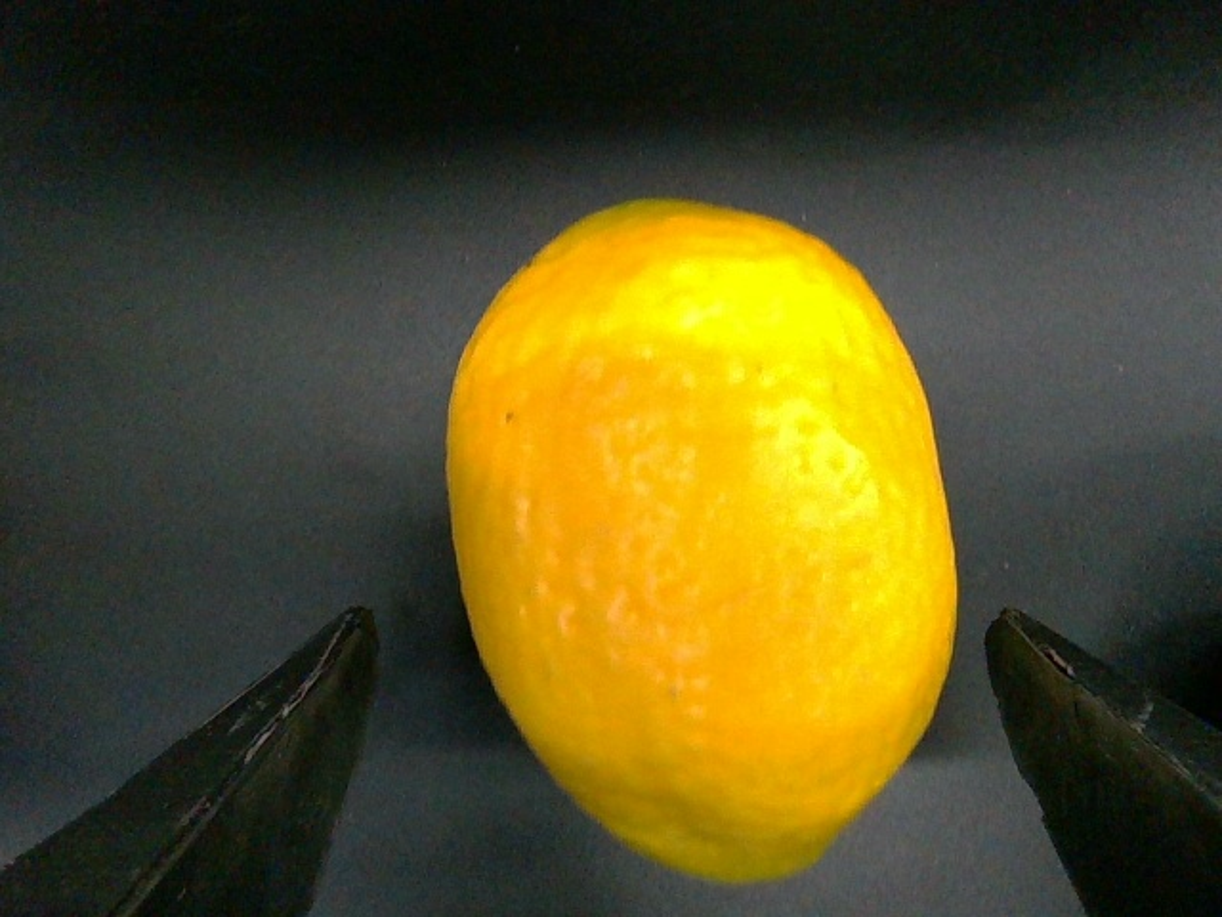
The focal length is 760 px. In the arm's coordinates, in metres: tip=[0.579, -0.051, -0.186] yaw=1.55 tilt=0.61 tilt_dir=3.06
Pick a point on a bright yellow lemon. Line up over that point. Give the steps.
Bright yellow lemon: pixel (701, 537)
Going straight down, the gripper lands at: (670, 638)
Offset right in the picture ≈ 0.000 m
Offset up in the picture ≈ 0.014 m
Picture right, in the arm's axes = (cos(yaw), sin(yaw)) = (cos(1.55), sin(1.55)) = (0.021, 1.000)
Picture up, in the arm's axes = (-sin(yaw), cos(yaw)) = (-1.000, 0.021)
Move = offset right × picture right + offset up × picture up = 0.000 × (0.021, 1.000) + 0.014 × (-1.000, 0.021) = (-0.014, 0.000) m
Target = tip + move = (0.579, -0.051) + (-0.014, 0.000) = (0.565, -0.051) m
Length of the move = √((-0.014)² + 0.000²) = 0.014 m
Already lined up (within 0.02 m)? 0.014 < 0.02, so yes
